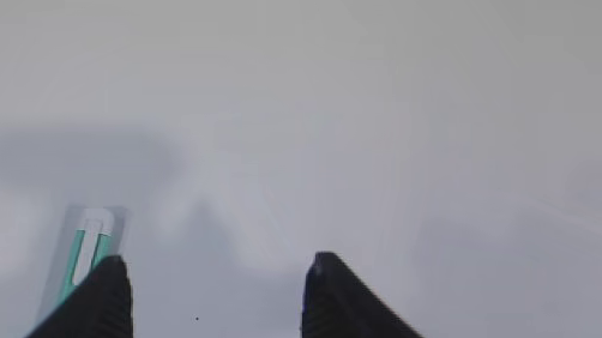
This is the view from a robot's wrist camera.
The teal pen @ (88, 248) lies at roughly 26.6 centimeters from the camera.
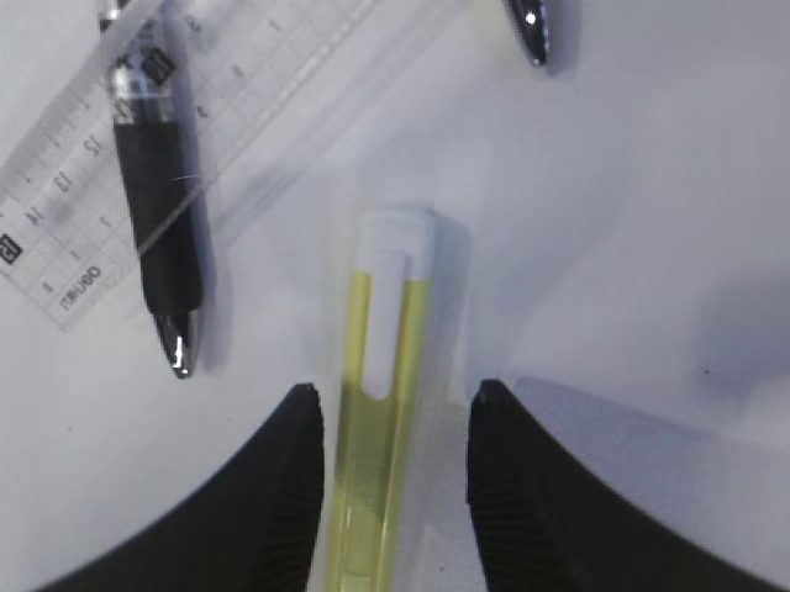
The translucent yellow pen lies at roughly 12.4 centimeters from the camera.
